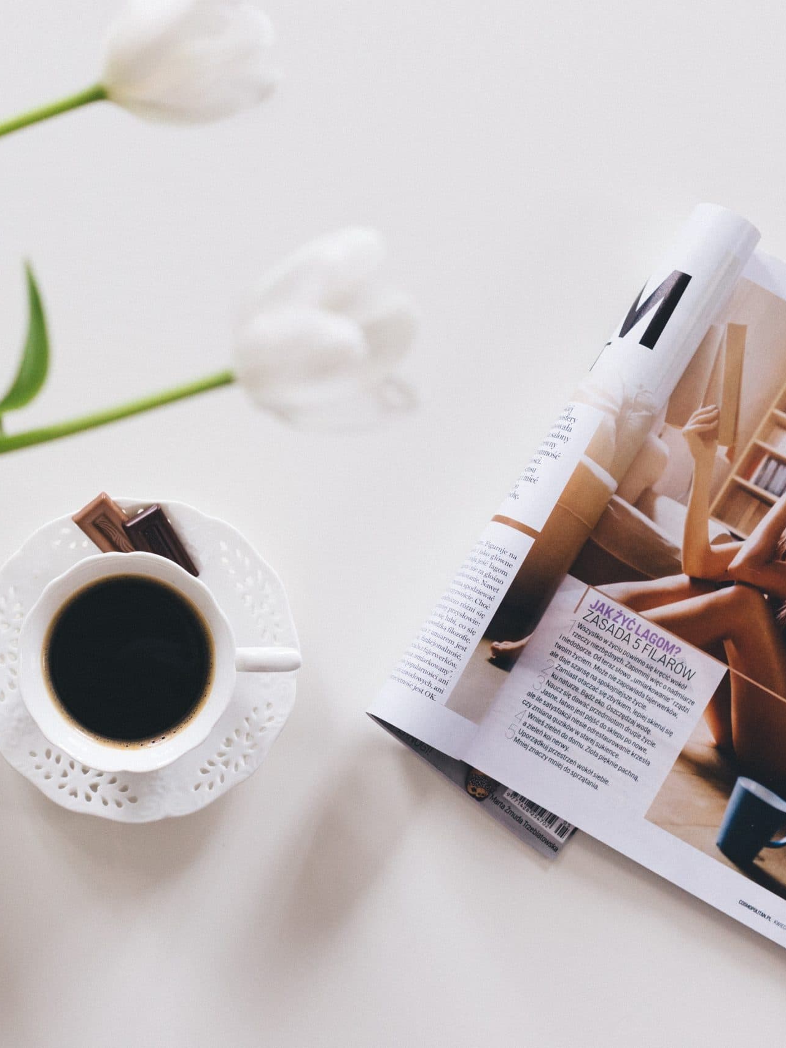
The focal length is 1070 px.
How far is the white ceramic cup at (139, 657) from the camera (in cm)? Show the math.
Edge pixels: (38, 598), (214, 726)
Actual size ≈ 11.1 cm
Apparent size = sqrt((214 - 38)^2 + (726 - 598)^2) = 218 px
Distance from the camera = focal length * actual size / apparent size = 1070 * 11.1 / 218 = 54.5 cm
